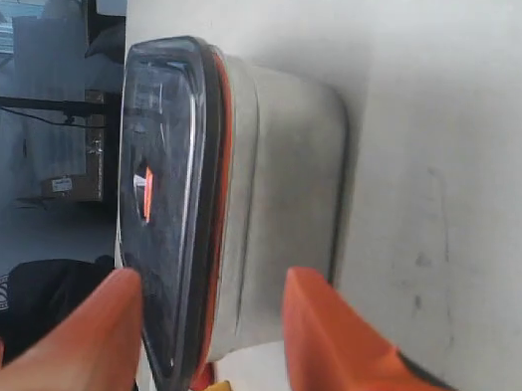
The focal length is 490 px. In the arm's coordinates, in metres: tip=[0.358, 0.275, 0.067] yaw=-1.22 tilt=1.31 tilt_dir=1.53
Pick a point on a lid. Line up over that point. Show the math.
Lid: pixel (172, 107)
Spot straight below the gripper: (481, 291)
Offset right in the image ≈ -0.091 m
Offset up in the image ≈ 0.062 m
Image right, in the arm's axes = (cos(yaw), sin(yaw)) = (cos(-1.22), sin(-1.22)) = (0.344, -0.939)
Image up, in the arm's axes = (-sin(yaw), cos(yaw)) = (0.939, 0.344)
Move = offset right × image right + offset up × image up = -0.091 × (0.344, -0.939) + 0.062 × (0.939, 0.344) = (0.027, 0.107) m
Goal = tip + move = (0.358, 0.275) + (0.027, 0.107) = (0.385, 0.382) m
Distance to move = √(0.027² + 0.107²) = 0.110 m
Lined up before the move (within 0.02 m)? 0.110 ≥ 0.02, so no
